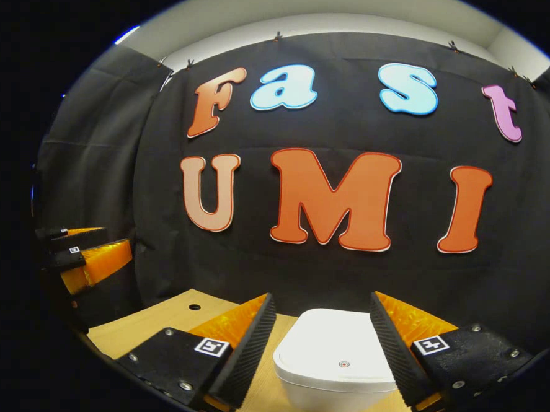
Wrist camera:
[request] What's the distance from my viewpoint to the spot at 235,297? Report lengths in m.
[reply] approx. 0.748 m
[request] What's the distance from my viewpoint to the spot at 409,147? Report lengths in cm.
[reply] approx. 42.4 cm
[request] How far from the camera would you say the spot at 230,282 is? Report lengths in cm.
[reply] approx. 74.4 cm
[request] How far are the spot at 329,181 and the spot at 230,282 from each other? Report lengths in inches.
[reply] approx. 23.1 in
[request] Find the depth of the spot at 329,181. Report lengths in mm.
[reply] approx. 528 mm
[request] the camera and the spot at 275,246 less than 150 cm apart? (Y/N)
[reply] Y
